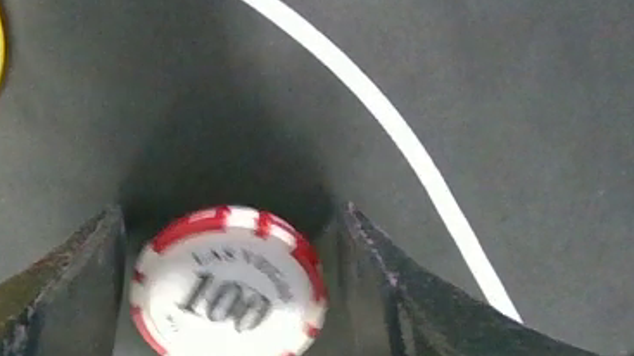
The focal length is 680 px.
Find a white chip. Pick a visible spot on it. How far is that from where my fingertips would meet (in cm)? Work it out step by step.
Where the fingertips would meet: pixel (230, 228), depth ≈ 14.9 cm
White chip: pixel (228, 294), depth ≈ 14.4 cm
Forward = object depth − fingertip depth = 14.4 − 14.9 = -0.5 cm
Right of the fingertips ≈ 0.0 cm
Down from the fingertips ≈ 1.4 cm
Distance = √(forward² + right² + down²) = √((-0.5)² + 0.0² + 1.4²) = 1.5 cm
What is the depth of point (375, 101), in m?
0.154
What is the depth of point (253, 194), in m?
0.157
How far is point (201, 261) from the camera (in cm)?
14.2
